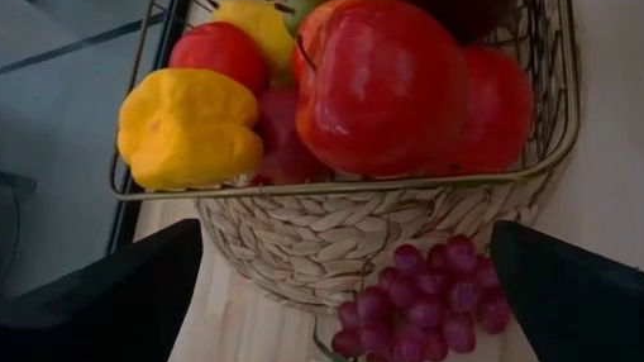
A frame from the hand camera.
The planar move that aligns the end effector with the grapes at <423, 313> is 1.9 inches right and 3.9 inches down.
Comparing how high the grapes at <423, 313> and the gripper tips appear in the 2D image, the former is lower.
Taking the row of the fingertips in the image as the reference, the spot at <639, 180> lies above it.
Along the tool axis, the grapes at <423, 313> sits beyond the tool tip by 3.7 inches.
